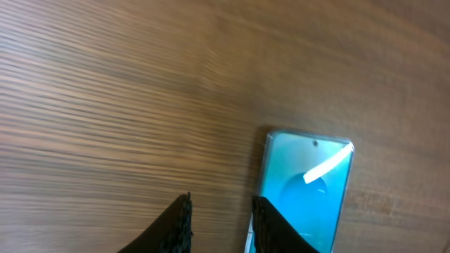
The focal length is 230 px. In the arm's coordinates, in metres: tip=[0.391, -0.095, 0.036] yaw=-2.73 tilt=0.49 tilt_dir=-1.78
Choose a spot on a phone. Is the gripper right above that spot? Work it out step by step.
Phone: at (308, 158)
Where the gripper would land: (200, 176)
Gap right in the picture ≈ 0.073 m
Gap up in the picture ≈ 0.010 m
Picture right, in the arm's axes = (cos(yaw), sin(yaw)) = (cos(-2.73), sin(-2.73)) = (-0.916, -0.400)
Picture up, in the arm's axes = (-sin(yaw), cos(yaw)) = (0.400, -0.916)
Move = gap right × picture right + gap up × picture up = 0.073 × (-0.916, -0.400) + 0.010 × (0.400, -0.916) = (-0.063, -0.038) m
Target = tip + move = (0.391, -0.095) + (-0.063, -0.038) = (0.328, -0.133) m
Length of the move = √((-0.063)² + (-0.038)²) = 0.074 m
Lined up (within 0.02 m)? 0.074 ≥ 0.02, so no
